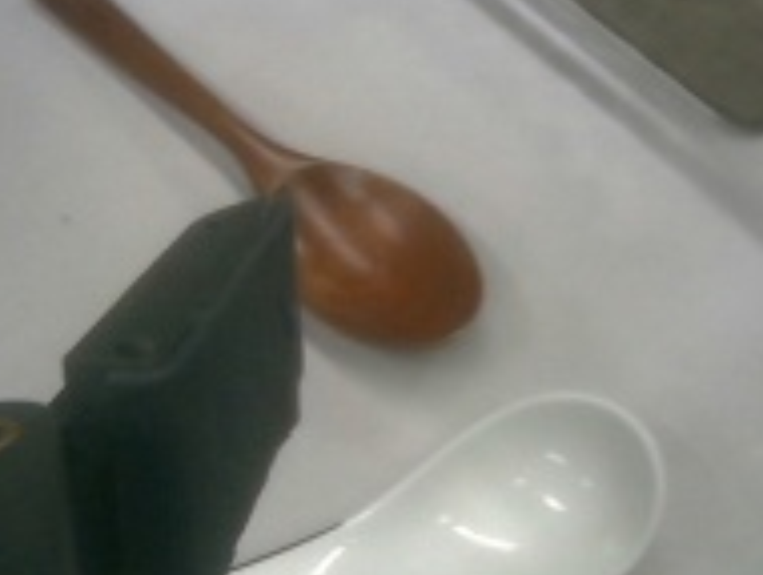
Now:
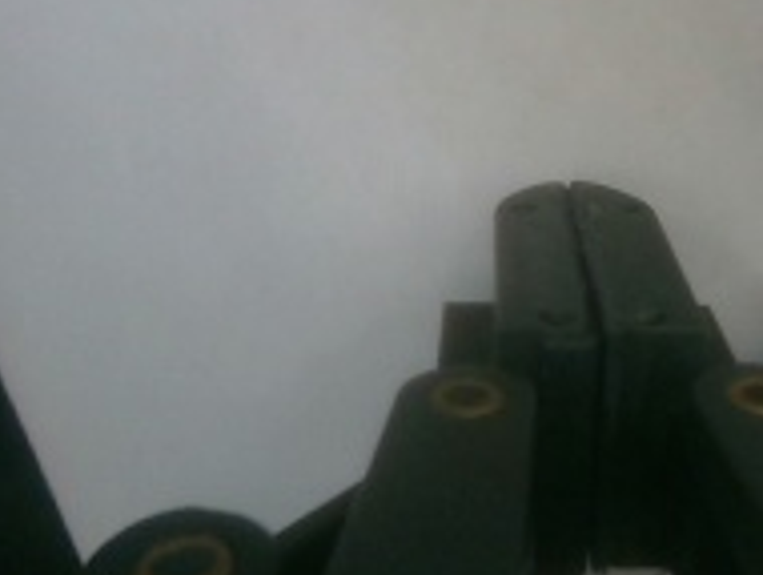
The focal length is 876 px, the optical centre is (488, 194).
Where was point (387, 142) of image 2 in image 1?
out of view
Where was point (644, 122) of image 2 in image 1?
hidden
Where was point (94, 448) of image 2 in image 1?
out of view
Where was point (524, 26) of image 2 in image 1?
hidden
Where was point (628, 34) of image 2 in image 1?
hidden
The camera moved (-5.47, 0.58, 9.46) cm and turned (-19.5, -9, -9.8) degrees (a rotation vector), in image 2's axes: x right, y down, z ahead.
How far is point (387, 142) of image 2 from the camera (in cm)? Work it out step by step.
In image 1: out of view, so can't triangulate
Depth ≈ 11.9 cm
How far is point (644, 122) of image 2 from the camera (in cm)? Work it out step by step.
In image 1: hidden, so can't triangulate
Depth ≈ 11.7 cm
